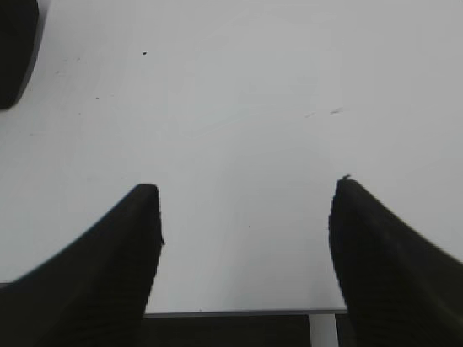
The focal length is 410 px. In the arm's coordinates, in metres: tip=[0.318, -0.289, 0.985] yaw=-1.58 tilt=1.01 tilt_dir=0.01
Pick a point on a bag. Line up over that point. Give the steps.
Bag: at (4, 27)
Spot straight below the gripper: (250, 331)
Offset right in the picture ≈ -0.231 m
Offset up in the picture ≈ 0.263 m
Picture right, in the arm's axes = (cos(yaw), sin(yaw)) = (cos(-1.58), sin(-1.58)) = (-0.009, -1.000)
Picture up, in the arm's axes = (-sin(yaw), cos(yaw)) = (1.000, -0.009)
Move = offset right * picture right + offset up * picture up = -0.231 * (-0.009, -1.000) + 0.263 * (1.000, -0.009) = (0.265, 0.229) m
New position = tip + move = (0.318, -0.289) + (0.265, 0.229) = (0.583, -0.060) m
Distance to move = sqrt(0.265^2 + 0.229^2) = 0.350 m
Lined up already (within 0.02 m)? 0.350 >= 0.02, so no
